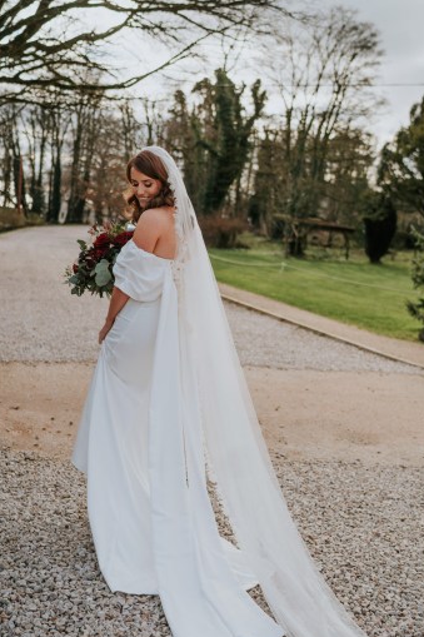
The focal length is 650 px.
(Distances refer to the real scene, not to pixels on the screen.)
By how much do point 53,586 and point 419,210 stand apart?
112ft

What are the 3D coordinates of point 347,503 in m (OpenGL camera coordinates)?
(1.02, -1.40, -4.90)

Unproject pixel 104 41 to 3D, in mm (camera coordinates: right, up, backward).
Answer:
(-1710, 4392, -10356)

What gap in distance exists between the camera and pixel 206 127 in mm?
33480

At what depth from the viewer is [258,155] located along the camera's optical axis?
126 feet

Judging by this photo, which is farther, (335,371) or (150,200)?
(335,371)

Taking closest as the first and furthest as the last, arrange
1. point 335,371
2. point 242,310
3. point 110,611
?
point 110,611 < point 335,371 < point 242,310

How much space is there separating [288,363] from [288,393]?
1815 millimetres

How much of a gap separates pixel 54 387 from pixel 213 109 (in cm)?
2908

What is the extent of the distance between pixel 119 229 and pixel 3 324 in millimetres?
7356

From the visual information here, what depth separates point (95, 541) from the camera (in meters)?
3.58

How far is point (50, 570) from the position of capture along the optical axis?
3521 millimetres

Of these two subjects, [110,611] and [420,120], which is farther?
[420,120]

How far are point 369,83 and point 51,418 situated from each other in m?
32.0

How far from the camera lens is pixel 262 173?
37925 mm

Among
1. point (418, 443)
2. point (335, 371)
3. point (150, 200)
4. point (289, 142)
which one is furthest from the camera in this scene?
point (289, 142)

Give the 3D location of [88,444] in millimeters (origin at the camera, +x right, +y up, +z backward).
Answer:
(-728, -742, -3804)

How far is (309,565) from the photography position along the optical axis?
3499 millimetres

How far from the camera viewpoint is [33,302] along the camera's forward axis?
1347 centimetres

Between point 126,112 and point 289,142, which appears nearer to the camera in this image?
point 126,112

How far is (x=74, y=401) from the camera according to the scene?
697 centimetres

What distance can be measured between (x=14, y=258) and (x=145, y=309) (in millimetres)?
19147

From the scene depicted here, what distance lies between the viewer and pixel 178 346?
3681mm
